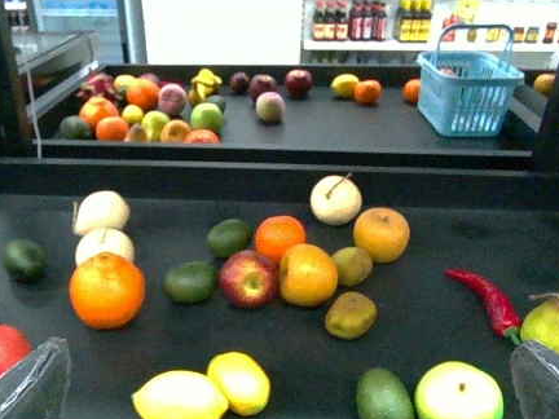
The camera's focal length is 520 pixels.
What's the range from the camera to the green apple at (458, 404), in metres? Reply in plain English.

Seen from the camera, the green apple at (458, 404) lies at a depth of 0.504 m.

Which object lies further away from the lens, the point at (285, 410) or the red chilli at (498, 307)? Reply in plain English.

For the point at (285, 410) versus the red chilli at (498, 307), the deeper object is the red chilli at (498, 307).

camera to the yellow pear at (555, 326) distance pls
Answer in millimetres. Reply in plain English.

The depth of the yellow pear at (555, 326) is 627 mm.

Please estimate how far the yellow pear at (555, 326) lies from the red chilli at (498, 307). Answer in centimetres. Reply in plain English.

From the yellow pear at (555, 326) to the red chilli at (498, 307) it is 8.5 cm.

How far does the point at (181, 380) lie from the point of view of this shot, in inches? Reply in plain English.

Seen from the camera, the point at (181, 380) lies at a depth of 20.4 in.

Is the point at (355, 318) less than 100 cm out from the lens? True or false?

True.

